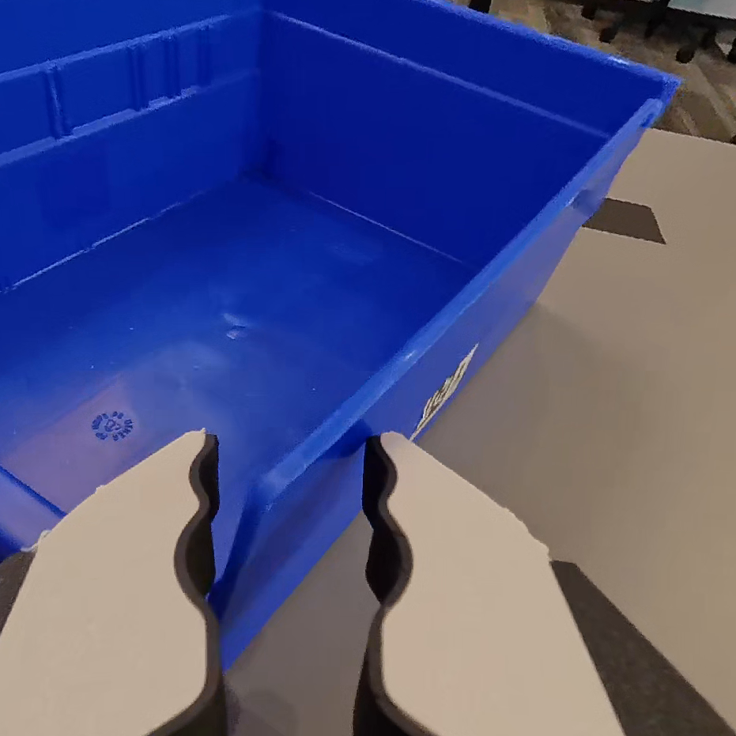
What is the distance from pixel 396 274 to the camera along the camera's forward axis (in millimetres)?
339

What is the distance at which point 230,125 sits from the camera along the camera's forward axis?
14.23 inches

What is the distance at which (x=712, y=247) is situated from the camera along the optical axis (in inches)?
17.24

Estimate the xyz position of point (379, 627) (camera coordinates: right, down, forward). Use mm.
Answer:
(1, 33, 77)

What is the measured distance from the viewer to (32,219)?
27.2 centimetres

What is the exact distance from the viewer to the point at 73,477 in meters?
0.206

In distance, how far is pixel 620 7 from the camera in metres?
4.298

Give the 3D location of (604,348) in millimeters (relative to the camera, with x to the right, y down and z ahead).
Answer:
(111, -4, 333)

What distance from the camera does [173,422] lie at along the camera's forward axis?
0.768 feet

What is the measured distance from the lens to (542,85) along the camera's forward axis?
1.007 feet

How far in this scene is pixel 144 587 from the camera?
0.079 m

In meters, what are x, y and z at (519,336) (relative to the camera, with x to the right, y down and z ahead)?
(0.070, -0.010, 0.327)
